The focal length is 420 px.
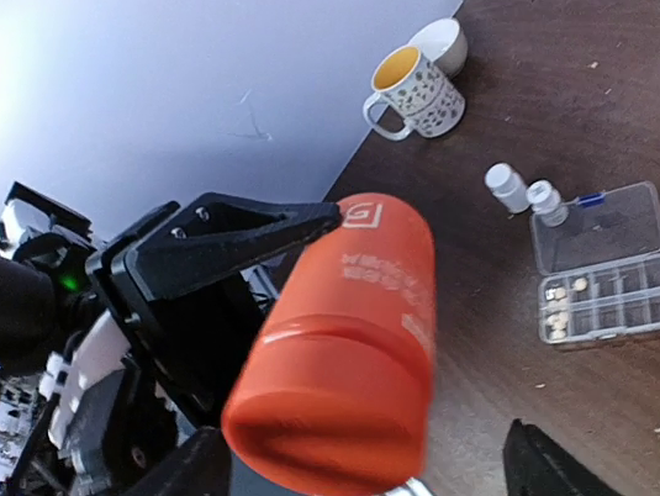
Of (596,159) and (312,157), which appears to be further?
(312,157)

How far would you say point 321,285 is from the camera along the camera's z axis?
11.5cm

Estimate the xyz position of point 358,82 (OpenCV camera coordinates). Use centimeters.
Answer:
(5.1, -31.6, 75.4)

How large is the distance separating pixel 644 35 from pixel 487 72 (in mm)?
251

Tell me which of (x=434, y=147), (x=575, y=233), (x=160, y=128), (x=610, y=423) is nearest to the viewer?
(x=610, y=423)

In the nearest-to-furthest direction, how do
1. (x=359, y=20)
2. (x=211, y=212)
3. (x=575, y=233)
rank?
(x=211, y=212), (x=575, y=233), (x=359, y=20)

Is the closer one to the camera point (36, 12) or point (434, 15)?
point (36, 12)

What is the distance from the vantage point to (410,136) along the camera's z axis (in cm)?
64.4

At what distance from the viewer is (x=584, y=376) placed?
31.2 cm

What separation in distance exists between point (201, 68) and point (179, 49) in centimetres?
5.0

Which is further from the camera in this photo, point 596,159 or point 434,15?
point 434,15

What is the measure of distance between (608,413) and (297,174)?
0.64 m

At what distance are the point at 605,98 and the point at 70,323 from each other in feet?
1.82

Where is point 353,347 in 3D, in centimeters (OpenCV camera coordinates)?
(0.5, 2.3, 9.4)

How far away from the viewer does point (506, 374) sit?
0.37m

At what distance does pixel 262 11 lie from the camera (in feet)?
2.07

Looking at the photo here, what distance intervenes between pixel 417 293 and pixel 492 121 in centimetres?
48.9

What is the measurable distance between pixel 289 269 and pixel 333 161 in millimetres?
229

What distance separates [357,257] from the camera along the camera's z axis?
12.3 centimetres

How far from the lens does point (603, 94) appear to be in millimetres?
400

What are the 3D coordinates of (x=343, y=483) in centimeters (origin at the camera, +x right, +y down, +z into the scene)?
(0.3, 6.2, 9.9)

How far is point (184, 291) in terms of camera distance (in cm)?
15.2

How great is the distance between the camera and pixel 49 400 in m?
0.12
